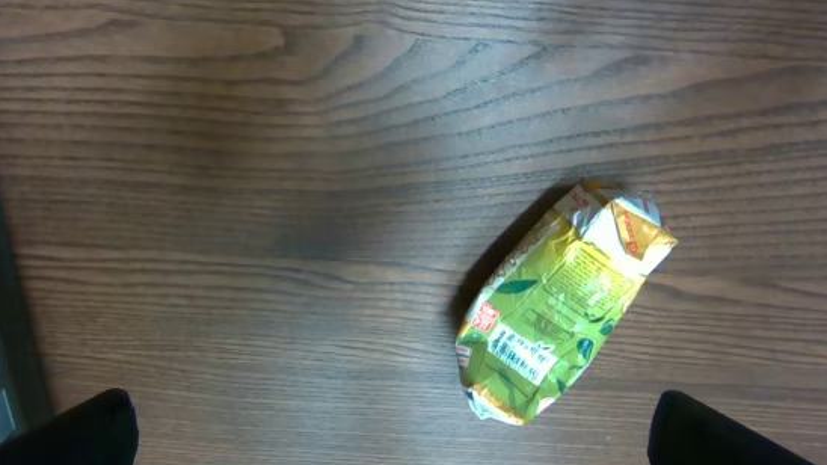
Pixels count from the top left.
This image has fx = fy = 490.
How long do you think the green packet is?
14.0 centimeters
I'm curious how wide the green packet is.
6.4 centimeters
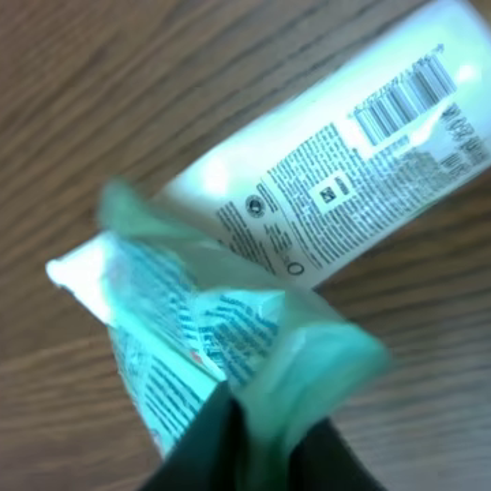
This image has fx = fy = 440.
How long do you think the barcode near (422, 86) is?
2.5 centimeters
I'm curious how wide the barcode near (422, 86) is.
1.2 centimeters
